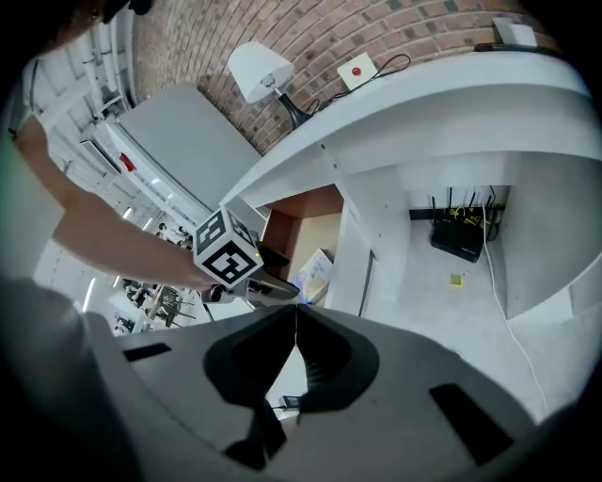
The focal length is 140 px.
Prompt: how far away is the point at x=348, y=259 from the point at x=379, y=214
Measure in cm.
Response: The Euclidean distance from the point at x=379, y=214 to the point at x=348, y=259 measures 15.7cm.

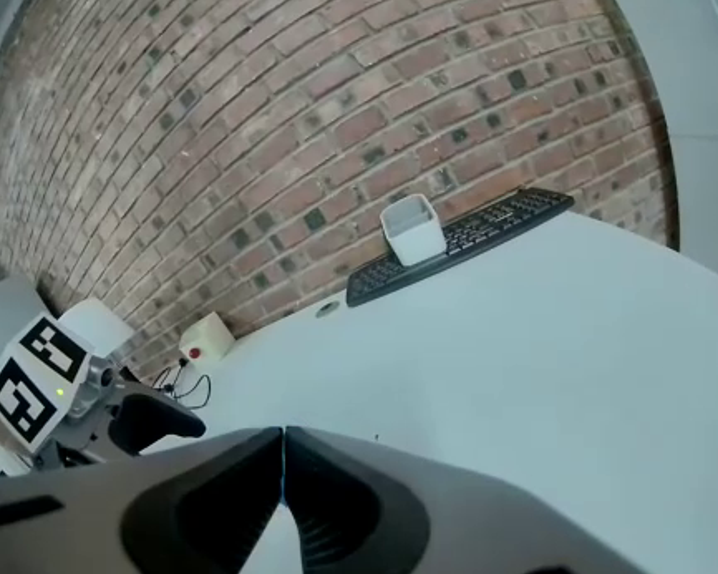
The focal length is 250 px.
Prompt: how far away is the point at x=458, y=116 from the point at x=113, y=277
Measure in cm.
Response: The Euclidean distance from the point at x=113, y=277 to the point at x=458, y=116 measures 106.4cm.

